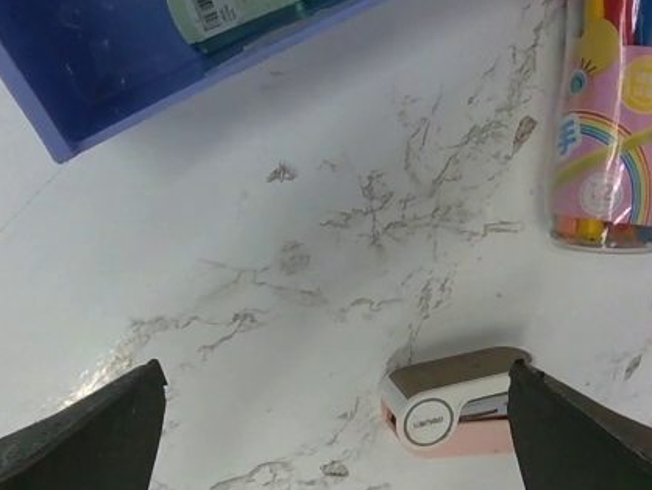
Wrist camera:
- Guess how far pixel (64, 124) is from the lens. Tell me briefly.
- I'd estimate 150 mm.
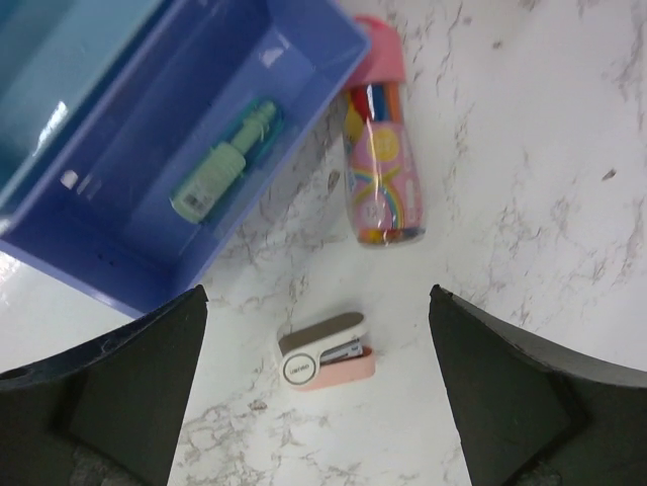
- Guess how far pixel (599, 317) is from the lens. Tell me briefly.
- I'd estimate 334 mm.
